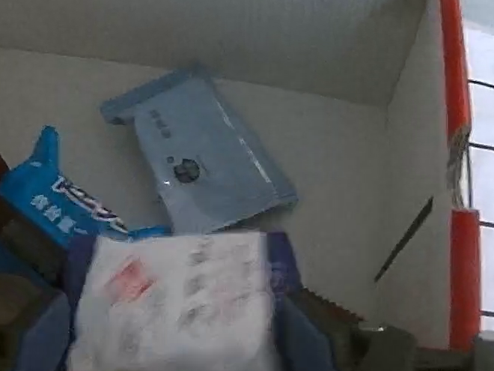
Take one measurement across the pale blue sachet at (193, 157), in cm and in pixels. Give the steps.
Physical size ≈ 5.2 cm
Edges: (154, 182), (246, 124)
Apparent size = sqrt((246 - 154)^2 + (182 - 124)^2) = 109 px
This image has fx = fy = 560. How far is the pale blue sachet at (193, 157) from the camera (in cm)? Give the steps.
Distance from the camera = focal length * physical size / apparent size = 560 * 5.2 / 109 = 26.7 cm
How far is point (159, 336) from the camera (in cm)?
15.0
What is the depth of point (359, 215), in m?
0.252
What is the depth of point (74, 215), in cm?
20.5
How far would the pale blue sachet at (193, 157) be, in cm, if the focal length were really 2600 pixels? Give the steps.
Distance from the camera = focal length * physical size / apparent size = 2600 * 5.2 / 109 = 124.0 cm
